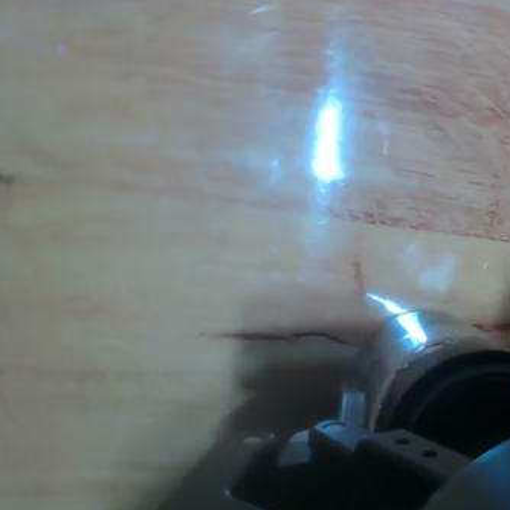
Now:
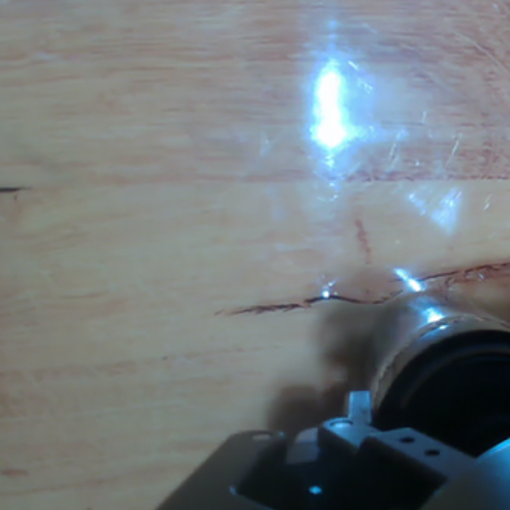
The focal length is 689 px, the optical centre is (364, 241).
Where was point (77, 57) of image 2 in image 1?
[97, 55]
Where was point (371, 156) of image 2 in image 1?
[379, 199]
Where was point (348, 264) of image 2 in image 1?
[341, 304]
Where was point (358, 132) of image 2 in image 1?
[369, 173]
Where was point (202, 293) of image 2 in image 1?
[187, 313]
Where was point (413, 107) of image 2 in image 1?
[426, 158]
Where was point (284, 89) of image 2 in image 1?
[303, 120]
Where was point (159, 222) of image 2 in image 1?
[155, 233]
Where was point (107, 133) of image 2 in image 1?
[116, 136]
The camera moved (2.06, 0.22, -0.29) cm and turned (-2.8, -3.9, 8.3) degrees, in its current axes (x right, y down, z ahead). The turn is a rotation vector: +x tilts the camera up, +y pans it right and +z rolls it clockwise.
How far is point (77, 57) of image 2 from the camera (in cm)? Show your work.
In image 1: (97, 55)
Lens distortion: small
Without the rotation = (97, 55) rotated by (2.8, 3.9, -8.3) degrees = (121, 61)
Disparity in x = 121 − 77 = 44 px
Pixels from centre = 121 − 364 = -243 px
Depth = (focal length × move right − pixels from centre × move ahead) / disparity = (689 × 2.06 − (-243) × (-0.29)) / 44 = (1419.34 − 70.47) / 44 = 1348.87 / 44 = 30.7 cm
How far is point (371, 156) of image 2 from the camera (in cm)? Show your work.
In image 1: (379, 199)
Lens distortion: small
Without the rotation = (379, 199) rotated by (2.8, 3.9, -8.3) degrees = (417, 160)
Disparity in x = 417 − 371 = 46 px
Pixels from centre = 417 − 364 = 53 px
Depth = (focal length × move right − pixels from centre × move ahead) / disparity = (689 × 2.06 − 53 × (-0.29)) / 46 = (1419.34 − (-15.37)) / 46 = 1434.71 / 46 = 31.2 cm
